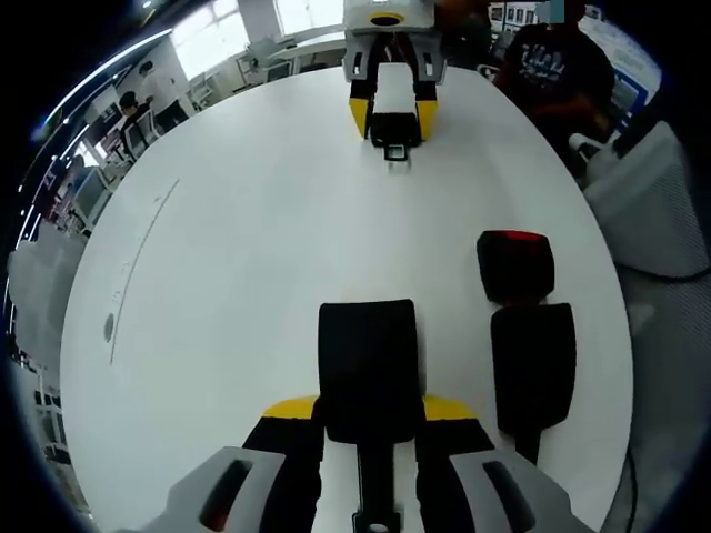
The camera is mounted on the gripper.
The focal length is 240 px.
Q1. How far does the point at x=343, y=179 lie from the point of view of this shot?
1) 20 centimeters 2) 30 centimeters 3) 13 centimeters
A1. 1

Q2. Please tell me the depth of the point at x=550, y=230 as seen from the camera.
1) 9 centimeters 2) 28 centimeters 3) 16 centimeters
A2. 3

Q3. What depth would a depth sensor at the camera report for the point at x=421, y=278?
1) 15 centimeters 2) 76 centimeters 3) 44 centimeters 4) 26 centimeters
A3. 1

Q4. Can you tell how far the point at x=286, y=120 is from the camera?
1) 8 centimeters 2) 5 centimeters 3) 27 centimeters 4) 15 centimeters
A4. 3

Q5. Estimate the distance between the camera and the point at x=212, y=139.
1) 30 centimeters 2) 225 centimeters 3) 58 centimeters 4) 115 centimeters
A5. 1

